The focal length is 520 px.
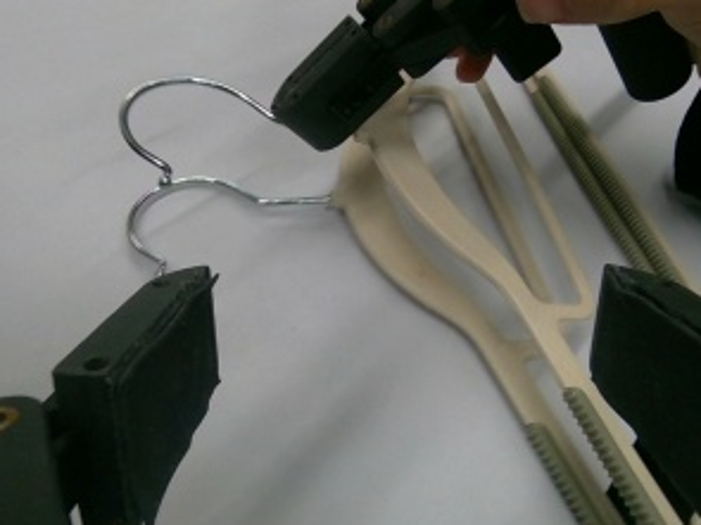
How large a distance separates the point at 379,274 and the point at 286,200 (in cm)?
4.9

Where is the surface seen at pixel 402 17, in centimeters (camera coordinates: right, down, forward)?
(1.6, -7.3, 15.3)

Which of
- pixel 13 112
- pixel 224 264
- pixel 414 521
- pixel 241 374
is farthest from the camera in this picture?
pixel 13 112

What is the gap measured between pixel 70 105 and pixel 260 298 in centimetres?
13.6

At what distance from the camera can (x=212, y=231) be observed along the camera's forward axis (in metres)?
0.199

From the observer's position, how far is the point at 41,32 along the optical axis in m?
0.265

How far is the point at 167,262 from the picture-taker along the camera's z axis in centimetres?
18.8

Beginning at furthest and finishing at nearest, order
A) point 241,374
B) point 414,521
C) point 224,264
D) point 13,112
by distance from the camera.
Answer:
point 13,112 > point 224,264 > point 241,374 > point 414,521

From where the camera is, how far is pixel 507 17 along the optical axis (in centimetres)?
14.5

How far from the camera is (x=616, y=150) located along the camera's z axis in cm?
26.0

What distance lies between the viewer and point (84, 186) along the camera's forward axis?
0.673ft

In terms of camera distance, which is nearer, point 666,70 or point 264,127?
point 666,70

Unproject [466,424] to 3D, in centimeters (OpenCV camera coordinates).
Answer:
(3.7, 5.1, 16.3)

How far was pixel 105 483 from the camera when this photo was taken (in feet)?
0.218

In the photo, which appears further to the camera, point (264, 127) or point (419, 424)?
point (264, 127)

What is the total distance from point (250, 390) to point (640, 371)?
0.113 metres

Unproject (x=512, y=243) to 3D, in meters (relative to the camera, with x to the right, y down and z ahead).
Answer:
(0.066, -0.008, 0.210)

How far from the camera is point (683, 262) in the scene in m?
0.219

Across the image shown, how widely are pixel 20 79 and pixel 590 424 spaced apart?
28.0 centimetres

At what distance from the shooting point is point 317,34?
29.3cm

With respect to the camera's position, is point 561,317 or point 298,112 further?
point 561,317

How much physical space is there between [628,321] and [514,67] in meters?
0.103
